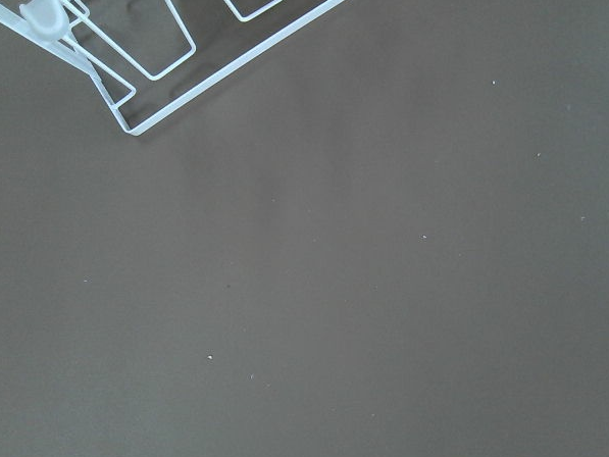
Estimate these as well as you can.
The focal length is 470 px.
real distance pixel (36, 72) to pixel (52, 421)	29.6 centimeters
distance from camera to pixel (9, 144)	40.1 centimeters
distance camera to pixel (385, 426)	38.0 centimeters
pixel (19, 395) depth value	40.4 centimeters
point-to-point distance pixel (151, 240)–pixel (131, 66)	14.4 centimeters
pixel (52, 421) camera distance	40.2 centimeters
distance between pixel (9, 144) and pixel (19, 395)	21.4 centimeters
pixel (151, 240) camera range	39.3 centimeters
